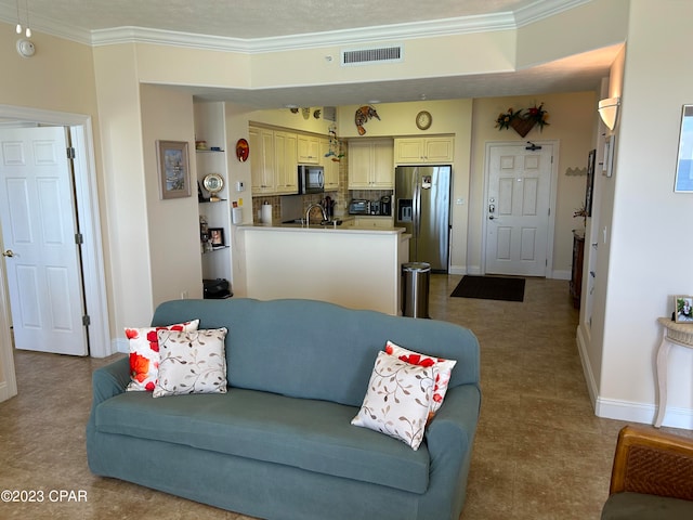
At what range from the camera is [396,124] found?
25.8 ft

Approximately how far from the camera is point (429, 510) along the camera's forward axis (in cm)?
200

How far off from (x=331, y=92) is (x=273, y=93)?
569 mm

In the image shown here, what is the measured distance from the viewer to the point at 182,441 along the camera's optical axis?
236 centimetres

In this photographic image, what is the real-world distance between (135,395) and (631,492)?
2.29 m

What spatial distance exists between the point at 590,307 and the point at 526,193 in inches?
149

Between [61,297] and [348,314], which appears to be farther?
[61,297]

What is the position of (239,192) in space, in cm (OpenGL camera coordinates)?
(-121, 76, -558)

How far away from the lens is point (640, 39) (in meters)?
2.88

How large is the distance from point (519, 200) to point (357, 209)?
2668 mm

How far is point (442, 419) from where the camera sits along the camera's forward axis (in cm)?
204

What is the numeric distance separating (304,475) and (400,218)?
6.25 meters

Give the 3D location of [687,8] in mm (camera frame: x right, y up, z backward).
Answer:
(1919, 1419, -2783)

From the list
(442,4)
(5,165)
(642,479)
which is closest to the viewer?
(642,479)

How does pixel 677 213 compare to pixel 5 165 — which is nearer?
pixel 677 213

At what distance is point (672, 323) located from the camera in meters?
2.92

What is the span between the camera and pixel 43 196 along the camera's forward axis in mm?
4297

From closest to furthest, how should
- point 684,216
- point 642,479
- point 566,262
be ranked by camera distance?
point 642,479 < point 684,216 < point 566,262

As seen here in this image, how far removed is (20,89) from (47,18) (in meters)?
0.60

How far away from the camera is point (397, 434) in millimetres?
2113

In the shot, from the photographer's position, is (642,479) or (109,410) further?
(109,410)

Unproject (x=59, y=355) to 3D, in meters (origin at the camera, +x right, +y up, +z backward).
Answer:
(-2.61, -0.87, -4.48)

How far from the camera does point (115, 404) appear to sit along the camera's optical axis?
2.51 meters
